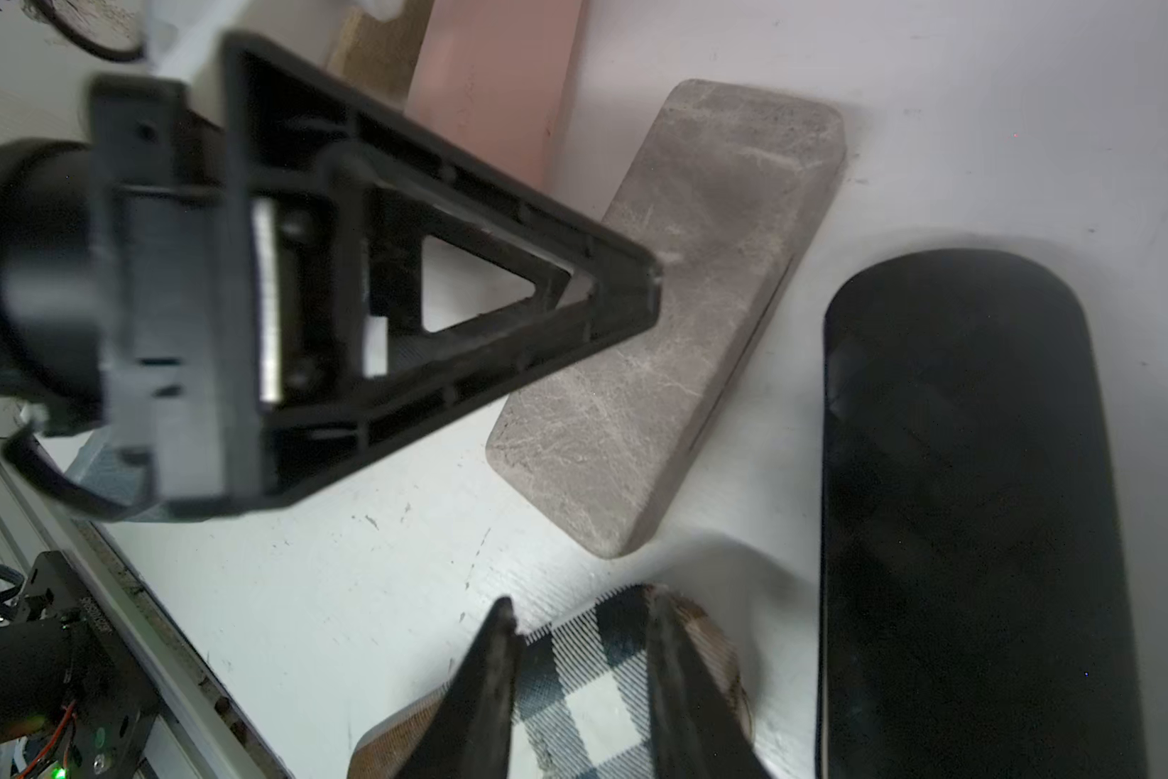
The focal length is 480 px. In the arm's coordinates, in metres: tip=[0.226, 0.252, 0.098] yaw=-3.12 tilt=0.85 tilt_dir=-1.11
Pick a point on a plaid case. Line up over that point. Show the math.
Plaid case: pixel (593, 671)
Going straight down, the gripper lands at: (677, 568)
Error right in the image ≈ -0.016 m
Error up in the image ≈ -0.023 m
Image right, in the arm's axes = (cos(yaw), sin(yaw)) = (cos(-3.12), sin(-3.12)) = (-1.000, -0.022)
Image up, in the arm's axes = (-sin(yaw), cos(yaw)) = (0.022, -1.000)
Move = error right · image right + error up · image up = -0.016 · (-1.000, -0.022) + (-0.023) · (0.022, -1.000) = (0.015, 0.023) m
Goal = tip + move = (0.226, 0.252) + (0.015, 0.023) = (0.241, 0.275) m
Distance to move = √(0.015² + 0.023²) = 0.027 m
Lined up already (within 0.02 m)? 0.027 ≥ 0.02, so no
